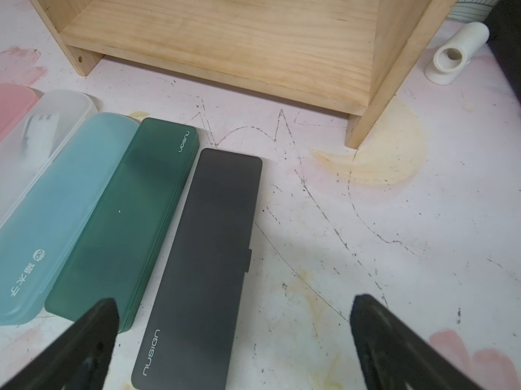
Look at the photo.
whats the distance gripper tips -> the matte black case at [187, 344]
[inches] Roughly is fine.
5in.
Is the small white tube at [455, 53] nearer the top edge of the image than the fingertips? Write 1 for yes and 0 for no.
1.
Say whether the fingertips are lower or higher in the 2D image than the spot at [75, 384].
Higher.
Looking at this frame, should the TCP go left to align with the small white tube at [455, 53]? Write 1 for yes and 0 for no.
0
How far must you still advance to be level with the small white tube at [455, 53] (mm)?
269mm.
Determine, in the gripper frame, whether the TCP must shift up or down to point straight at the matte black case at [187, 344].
Down.
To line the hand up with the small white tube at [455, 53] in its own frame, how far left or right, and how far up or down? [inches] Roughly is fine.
11in right, 3in up.
